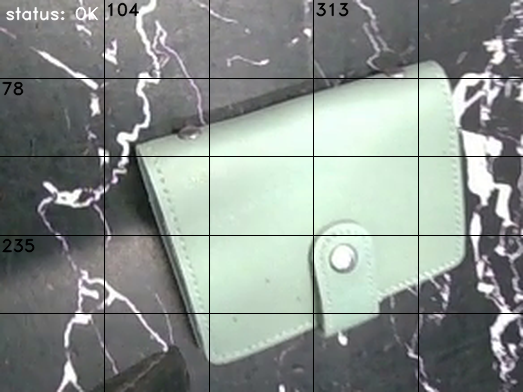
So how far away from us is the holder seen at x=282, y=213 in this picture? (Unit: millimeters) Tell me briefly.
222mm from the camera.
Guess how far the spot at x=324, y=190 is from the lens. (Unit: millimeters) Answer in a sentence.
Its depth is about 225mm.
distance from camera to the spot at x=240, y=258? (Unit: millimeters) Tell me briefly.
Looks like 220mm.
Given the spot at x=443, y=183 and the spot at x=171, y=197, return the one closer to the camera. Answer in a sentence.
It's the spot at x=171, y=197.
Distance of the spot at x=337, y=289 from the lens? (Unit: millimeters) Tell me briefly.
Somewhere near 233mm.
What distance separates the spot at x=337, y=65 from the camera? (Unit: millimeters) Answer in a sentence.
I'd estimate 237mm.
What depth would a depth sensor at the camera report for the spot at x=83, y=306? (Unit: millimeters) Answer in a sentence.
It's about 226mm away.
